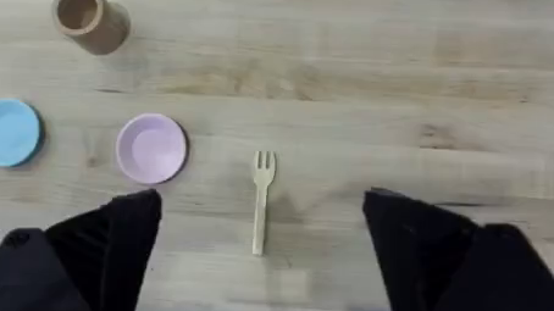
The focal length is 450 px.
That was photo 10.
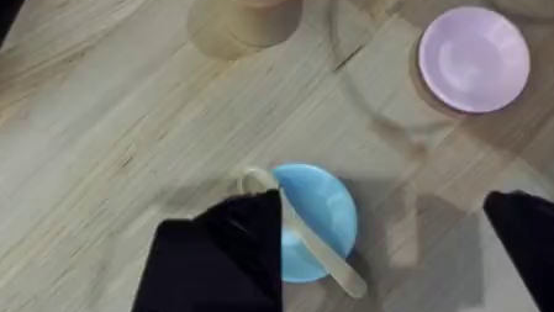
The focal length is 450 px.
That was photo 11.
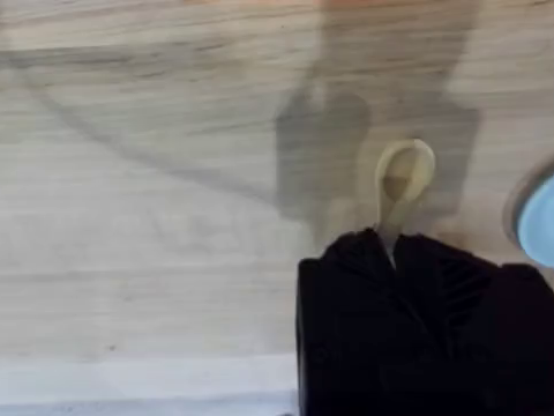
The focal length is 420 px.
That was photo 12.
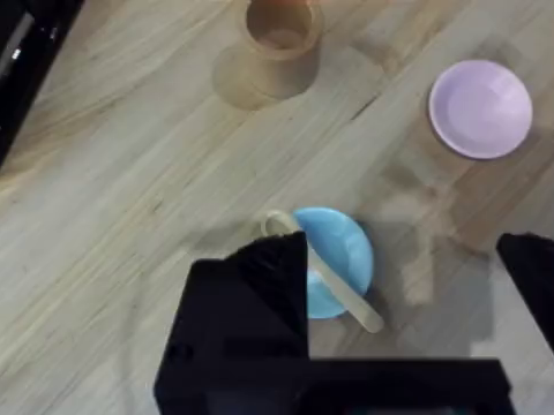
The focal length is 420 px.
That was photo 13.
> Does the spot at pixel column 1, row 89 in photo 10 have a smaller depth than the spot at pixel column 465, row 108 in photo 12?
nope
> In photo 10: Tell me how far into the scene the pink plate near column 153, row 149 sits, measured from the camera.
49.6 cm
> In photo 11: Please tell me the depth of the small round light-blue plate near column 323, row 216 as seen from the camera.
30.3 cm
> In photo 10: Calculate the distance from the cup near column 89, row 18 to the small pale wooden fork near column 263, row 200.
28.1 cm
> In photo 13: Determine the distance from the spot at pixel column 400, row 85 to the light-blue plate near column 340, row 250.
14.2 cm
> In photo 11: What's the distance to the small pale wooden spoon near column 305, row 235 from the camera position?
28.8 cm
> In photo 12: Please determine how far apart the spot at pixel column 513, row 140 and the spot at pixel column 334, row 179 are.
9.9 cm
